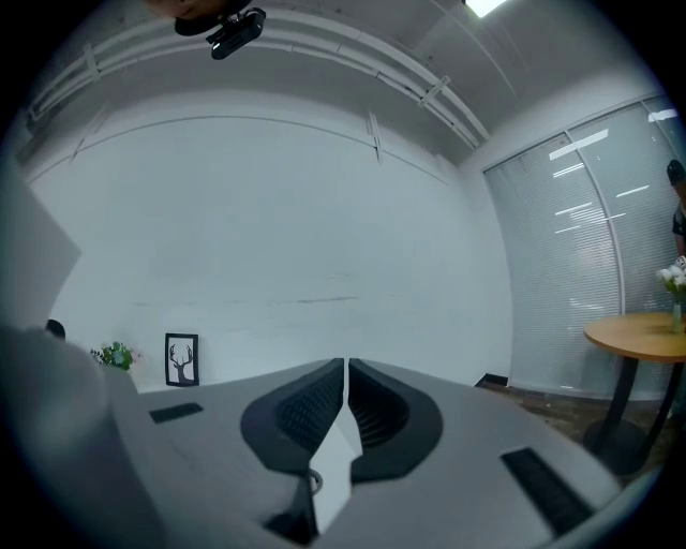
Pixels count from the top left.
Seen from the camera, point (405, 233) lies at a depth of 1005 mm.
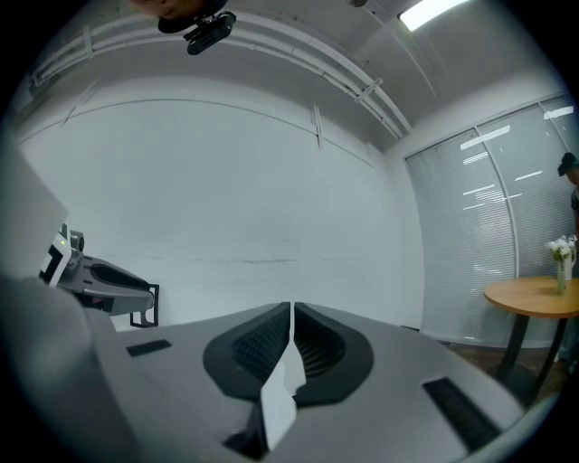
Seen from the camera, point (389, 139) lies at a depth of 1665 mm.
